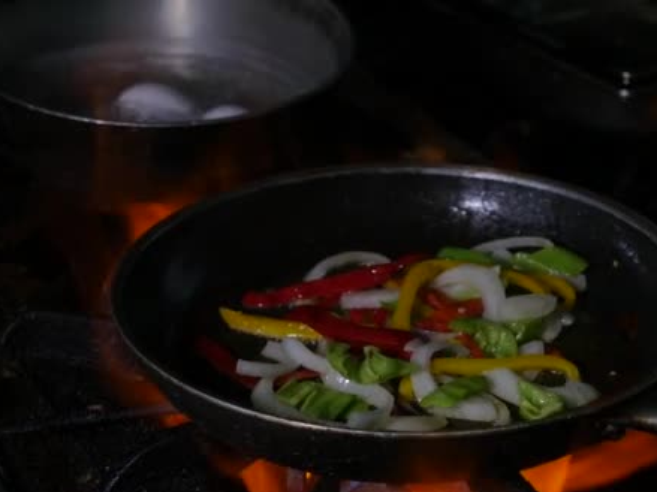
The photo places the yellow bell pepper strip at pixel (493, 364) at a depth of eight hundred forty-two millimetres.
